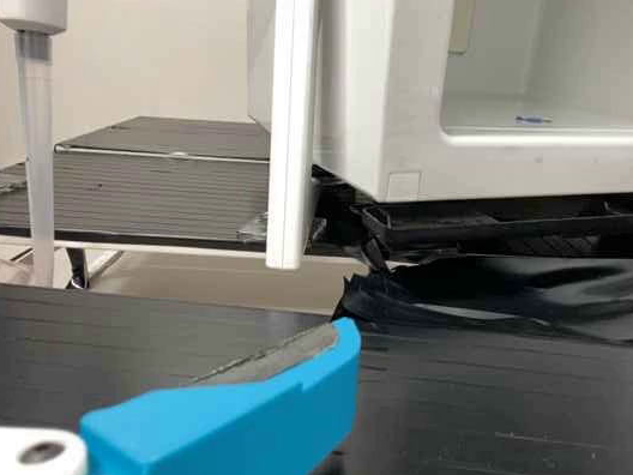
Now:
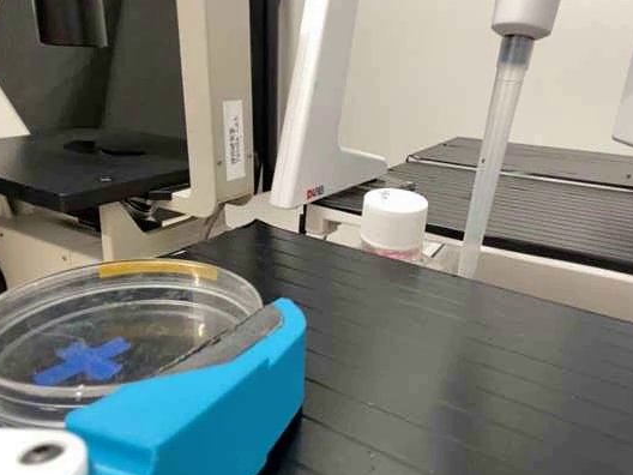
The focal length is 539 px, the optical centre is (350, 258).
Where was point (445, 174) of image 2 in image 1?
[86, 162]
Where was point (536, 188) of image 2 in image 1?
[182, 170]
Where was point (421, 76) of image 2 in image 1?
[107, 50]
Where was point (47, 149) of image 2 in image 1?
out of view
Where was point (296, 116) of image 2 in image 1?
out of view
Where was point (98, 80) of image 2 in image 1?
out of view
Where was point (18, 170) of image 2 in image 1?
out of view
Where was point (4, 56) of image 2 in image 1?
out of view
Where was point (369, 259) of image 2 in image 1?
out of view
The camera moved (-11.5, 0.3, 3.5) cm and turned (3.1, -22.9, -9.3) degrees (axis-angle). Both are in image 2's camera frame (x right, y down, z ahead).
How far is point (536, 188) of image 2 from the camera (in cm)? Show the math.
In image 1: (182, 170)
Lens distortion: small
Without the rotation = (182, 170) rotated by (-3.1, 22.9, 9.3) degrees = (416, 195)
Shift in x = 416 − 536 = -120 px
Pixels from centre = 416 − 350 = 66 px
Depth = (focal length × move right − pixels from centre × move ahead) / shift = (539 × (-11.5) − 66 × 3.5) / (-120) = (-6198.5 − 231) / (-120) = -6429.5 / (-120) = 53.6 cm
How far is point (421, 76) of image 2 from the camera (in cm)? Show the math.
In image 1: (107, 50)
Lens distortion: small
Without the rotation = (107, 50) rotated by (-3.1, 22.9, 9.3) degrees = (369, 81)
Shift in x = 369 − 421 = -52 px
Pixels from centre = 369 − 350 = 19 px
Depth = (focal length × move right − pixels from centre × move ahead) / shift = (539 × (-11.5) − 19 × 3.5) / (-52) = (-6198.5 − 66.5) / (-52) = -6265 / (-52) = 120.5 cm
